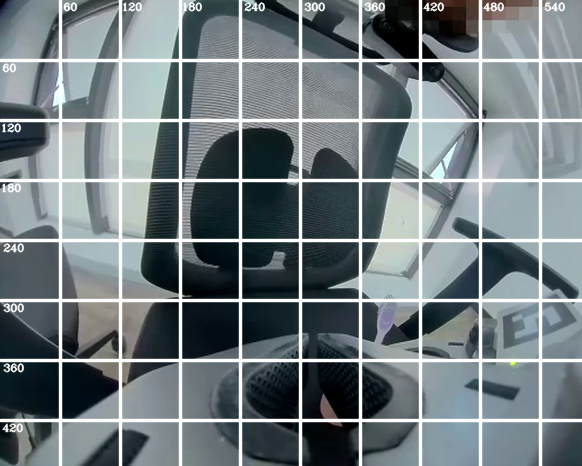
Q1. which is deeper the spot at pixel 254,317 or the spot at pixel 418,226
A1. The spot at pixel 418,226.

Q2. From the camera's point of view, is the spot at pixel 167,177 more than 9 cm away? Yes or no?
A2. Yes.

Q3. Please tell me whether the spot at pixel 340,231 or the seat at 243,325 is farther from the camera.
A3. The spot at pixel 340,231.

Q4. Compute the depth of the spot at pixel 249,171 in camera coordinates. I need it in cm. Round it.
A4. Around 26 cm.

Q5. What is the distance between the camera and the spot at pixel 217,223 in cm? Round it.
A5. Around 27 cm.

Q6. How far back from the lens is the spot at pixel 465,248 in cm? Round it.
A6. Around 93 cm.

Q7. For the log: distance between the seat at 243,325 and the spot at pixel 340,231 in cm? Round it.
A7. Around 26 cm.

